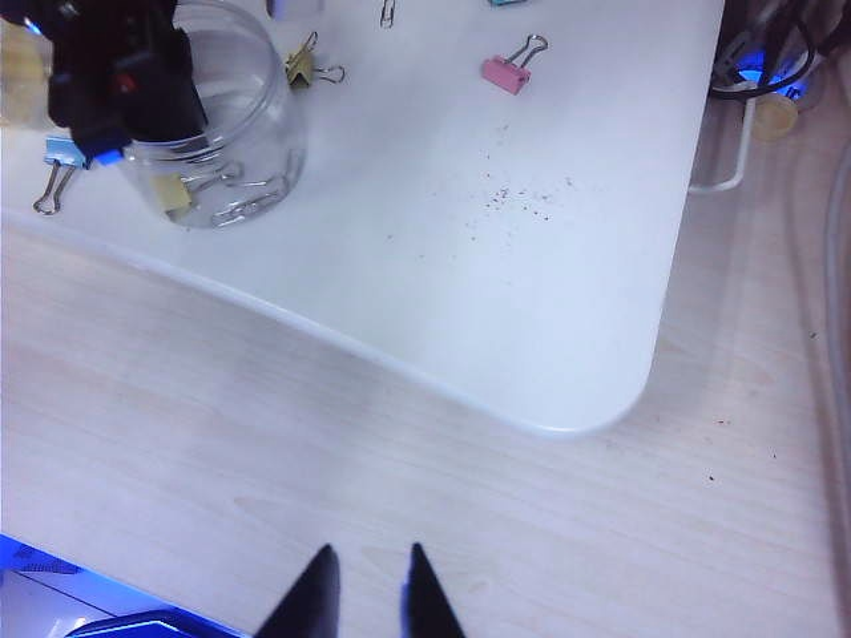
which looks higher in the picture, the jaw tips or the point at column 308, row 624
the jaw tips
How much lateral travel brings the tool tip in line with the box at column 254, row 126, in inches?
left: 3.6 inches
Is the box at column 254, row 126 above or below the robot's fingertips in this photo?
above
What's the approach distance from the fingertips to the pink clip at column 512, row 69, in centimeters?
33.3 centimeters
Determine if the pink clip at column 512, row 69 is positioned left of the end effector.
no
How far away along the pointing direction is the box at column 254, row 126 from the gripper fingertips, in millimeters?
261 millimeters
